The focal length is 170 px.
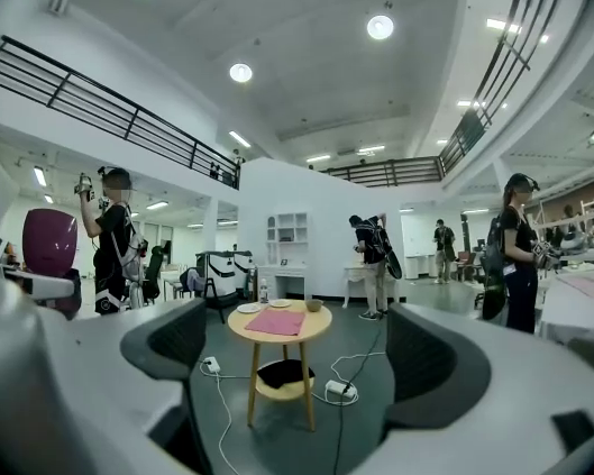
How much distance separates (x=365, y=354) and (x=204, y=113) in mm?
6012

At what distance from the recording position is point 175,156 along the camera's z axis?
9.661ft

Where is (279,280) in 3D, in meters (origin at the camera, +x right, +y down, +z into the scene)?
(-0.377, 0.903, 3.529)

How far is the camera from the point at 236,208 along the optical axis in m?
4.626

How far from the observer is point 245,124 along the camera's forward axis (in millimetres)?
4643

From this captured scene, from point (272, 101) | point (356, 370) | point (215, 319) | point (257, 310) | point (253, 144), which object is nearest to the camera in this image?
point (257, 310)

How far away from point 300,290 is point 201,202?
11.049 ft

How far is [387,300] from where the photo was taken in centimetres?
288.1

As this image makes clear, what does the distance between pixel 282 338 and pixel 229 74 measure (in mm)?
5030

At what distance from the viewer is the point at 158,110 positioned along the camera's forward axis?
2381mm

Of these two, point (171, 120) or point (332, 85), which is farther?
point (332, 85)

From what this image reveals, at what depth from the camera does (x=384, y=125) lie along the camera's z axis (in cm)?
491.5

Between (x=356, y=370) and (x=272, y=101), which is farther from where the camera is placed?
(x=272, y=101)

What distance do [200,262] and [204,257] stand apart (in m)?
0.165

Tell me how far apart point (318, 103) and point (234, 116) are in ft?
8.747

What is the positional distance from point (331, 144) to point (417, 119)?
3301mm

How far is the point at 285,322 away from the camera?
879 mm

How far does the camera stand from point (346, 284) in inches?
122.96

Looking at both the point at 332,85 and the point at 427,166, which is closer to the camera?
the point at 332,85

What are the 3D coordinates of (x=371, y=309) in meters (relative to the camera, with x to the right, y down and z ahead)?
(1.175, 1.164, 2.507)

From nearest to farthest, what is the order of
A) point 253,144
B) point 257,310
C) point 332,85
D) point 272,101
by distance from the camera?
point 257,310, point 332,85, point 272,101, point 253,144

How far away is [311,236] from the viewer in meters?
3.696

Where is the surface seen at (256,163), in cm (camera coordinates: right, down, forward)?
(-115.7, -209.9, 445.0)
